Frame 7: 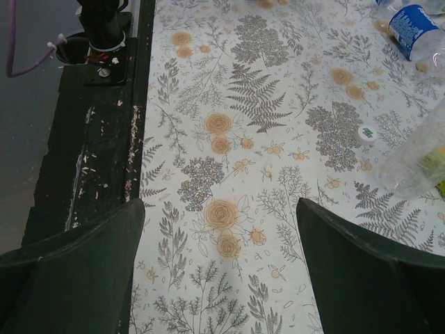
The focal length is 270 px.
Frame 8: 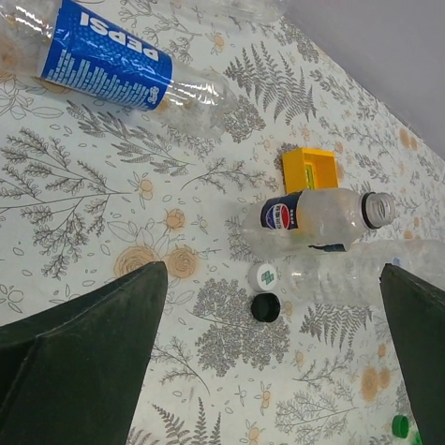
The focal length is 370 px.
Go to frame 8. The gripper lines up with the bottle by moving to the right.
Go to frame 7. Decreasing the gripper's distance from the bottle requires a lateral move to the right.
